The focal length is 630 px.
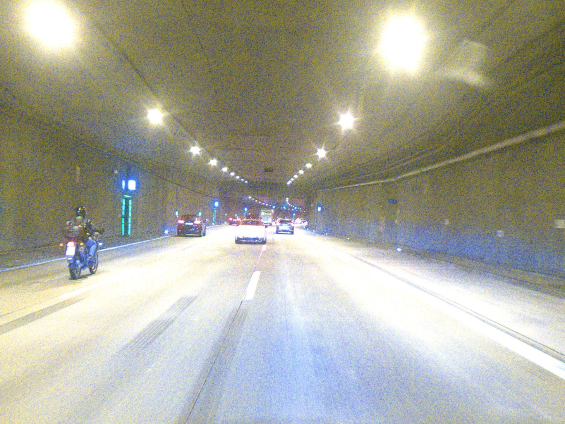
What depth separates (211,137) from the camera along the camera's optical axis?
28882mm

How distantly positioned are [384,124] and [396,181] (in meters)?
11.0

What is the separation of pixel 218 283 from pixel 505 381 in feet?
31.9

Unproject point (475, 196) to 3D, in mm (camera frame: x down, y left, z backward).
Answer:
(-521, -6749, -21664)

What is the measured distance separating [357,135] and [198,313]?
17057 mm

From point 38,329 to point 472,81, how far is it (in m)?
14.2

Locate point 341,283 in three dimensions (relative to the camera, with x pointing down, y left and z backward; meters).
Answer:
(1.68, -1.47, -15.50)

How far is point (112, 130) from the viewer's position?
2796 cm

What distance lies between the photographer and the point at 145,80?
19.4 meters

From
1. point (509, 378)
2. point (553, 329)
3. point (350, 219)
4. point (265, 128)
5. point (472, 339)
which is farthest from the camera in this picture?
point (350, 219)

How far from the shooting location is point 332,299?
12.2 m

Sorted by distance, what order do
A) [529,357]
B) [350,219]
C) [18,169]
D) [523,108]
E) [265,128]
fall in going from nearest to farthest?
[529,357] < [523,108] < [18,169] < [265,128] < [350,219]

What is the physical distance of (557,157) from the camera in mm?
15362

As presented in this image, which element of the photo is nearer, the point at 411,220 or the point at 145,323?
the point at 145,323

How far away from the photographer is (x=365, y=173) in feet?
151

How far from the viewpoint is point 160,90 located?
2049 centimetres

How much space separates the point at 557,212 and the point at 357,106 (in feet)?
26.3

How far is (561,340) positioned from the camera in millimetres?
8131

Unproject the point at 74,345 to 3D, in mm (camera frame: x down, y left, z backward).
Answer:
(1543, 2521, -7664)

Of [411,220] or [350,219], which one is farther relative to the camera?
[350,219]

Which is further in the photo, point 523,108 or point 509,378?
point 523,108

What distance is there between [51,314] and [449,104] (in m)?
14.8

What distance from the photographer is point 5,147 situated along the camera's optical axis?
21464mm
